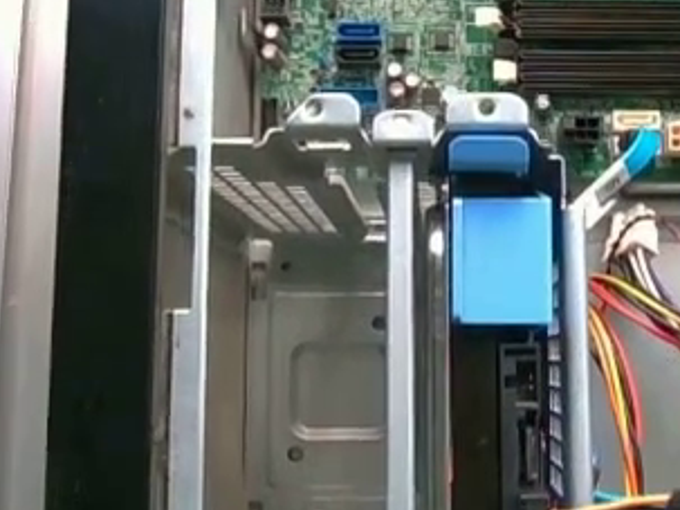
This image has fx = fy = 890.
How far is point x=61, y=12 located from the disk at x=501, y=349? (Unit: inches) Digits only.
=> 10.4
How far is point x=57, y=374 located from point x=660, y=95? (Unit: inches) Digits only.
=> 9.5
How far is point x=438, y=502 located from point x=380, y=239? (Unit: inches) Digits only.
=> 6.5
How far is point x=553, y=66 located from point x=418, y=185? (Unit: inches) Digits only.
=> 6.1
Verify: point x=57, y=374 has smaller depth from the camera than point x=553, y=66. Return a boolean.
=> True
